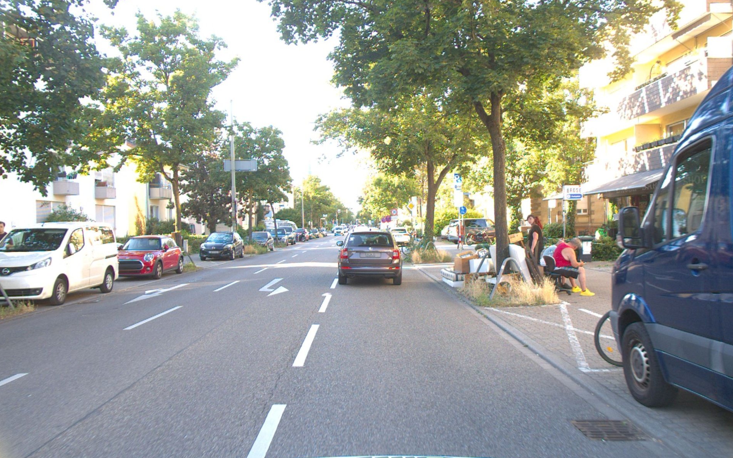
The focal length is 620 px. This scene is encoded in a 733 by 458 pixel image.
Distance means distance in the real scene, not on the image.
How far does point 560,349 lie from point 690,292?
3.44 meters

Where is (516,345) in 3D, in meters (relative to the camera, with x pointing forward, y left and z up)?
(8.23, -1.99, -1.47)

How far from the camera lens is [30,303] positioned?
13098 mm

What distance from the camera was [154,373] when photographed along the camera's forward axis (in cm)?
659

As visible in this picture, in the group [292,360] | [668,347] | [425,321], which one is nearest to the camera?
[668,347]

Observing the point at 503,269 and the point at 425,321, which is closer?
the point at 425,321

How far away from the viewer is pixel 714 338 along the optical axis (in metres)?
4.28

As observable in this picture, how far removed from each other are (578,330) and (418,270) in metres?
13.2

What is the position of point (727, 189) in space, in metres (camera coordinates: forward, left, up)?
(4.08, -2.39, 0.25)

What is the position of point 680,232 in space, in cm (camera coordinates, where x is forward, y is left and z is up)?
(505, -257, -3)

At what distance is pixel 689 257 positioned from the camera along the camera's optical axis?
457 cm

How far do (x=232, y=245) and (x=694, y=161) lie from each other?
30.1m

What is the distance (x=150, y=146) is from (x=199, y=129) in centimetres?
202

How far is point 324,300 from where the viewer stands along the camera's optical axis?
43.4ft

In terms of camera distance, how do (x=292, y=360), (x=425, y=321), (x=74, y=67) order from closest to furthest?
(x=292, y=360)
(x=425, y=321)
(x=74, y=67)

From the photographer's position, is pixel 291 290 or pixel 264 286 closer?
pixel 291 290

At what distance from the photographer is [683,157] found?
4.75 m

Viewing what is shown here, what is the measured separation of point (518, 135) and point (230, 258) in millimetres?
20308

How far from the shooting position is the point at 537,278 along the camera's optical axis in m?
12.8

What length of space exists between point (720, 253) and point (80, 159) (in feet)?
83.2

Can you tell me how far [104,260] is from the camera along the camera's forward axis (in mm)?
16514

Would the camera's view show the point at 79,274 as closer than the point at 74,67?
No

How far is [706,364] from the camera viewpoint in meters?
4.37
